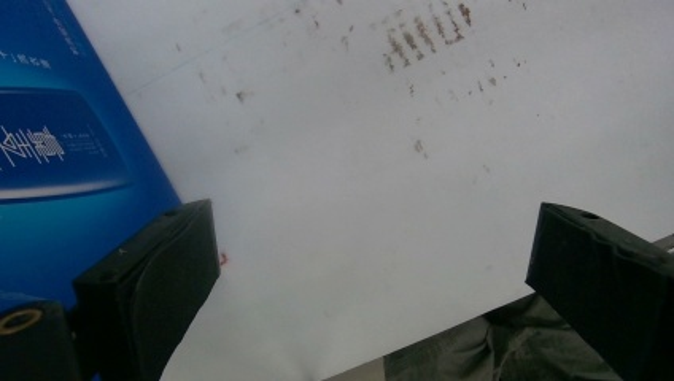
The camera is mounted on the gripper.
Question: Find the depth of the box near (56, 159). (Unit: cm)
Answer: About 18.1 centimetres.

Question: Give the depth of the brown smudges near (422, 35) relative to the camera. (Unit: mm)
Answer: About 259 millimetres.

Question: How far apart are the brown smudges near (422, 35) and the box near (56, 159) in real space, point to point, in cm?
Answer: About 24.8 centimetres.

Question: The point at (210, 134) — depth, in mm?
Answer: About 273 millimetres.

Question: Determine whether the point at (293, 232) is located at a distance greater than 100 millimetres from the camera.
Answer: Yes.

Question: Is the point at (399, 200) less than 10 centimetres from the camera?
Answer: No.

